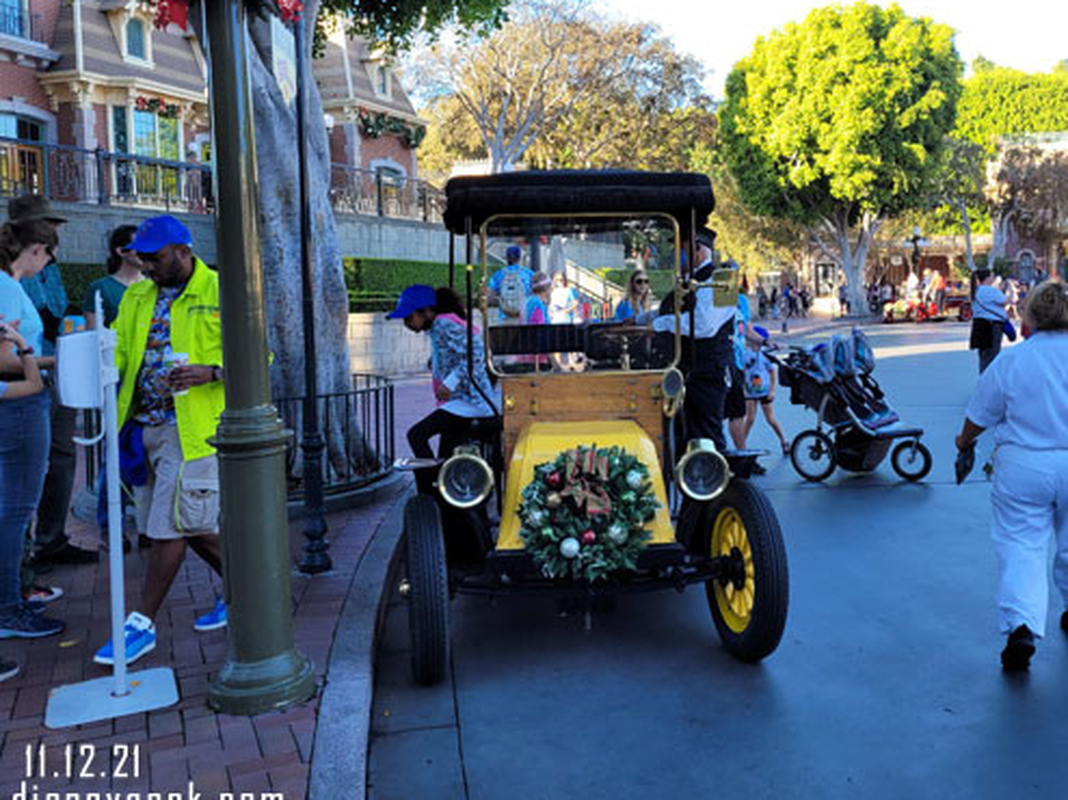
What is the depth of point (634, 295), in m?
6.23
